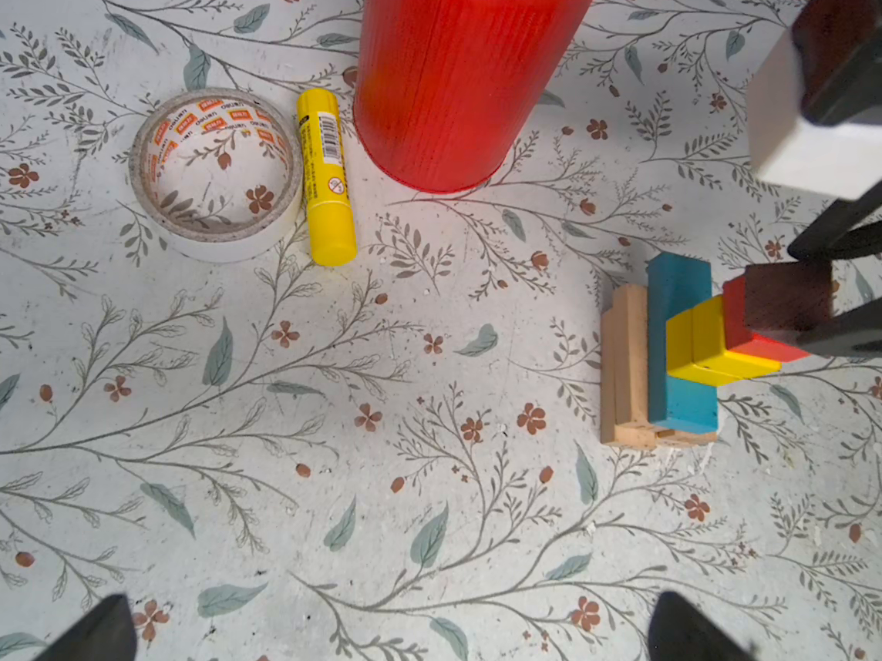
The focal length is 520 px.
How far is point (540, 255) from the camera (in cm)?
32.8
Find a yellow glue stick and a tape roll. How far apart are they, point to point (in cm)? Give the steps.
Yellow glue stick: pixel (325, 184), depth ≈ 29.0 cm
Tape roll: pixel (213, 159), depth ≈ 31.1 cm
Gap in the image plane ≈ 7.3 cm
Depth gap = 31.1 - 29.0 = 2.1 cm
Total distance = sqrt(gap in the image plane^2 + depth gap^2) = sqrt(7.3^2 + 2.1^2) = 7.6 cm
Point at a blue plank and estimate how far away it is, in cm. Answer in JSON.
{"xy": [680, 402], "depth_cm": 26.4}
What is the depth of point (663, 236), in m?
0.347
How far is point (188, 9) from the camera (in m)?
0.338
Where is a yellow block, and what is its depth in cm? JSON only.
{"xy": [716, 357], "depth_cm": 23.6}
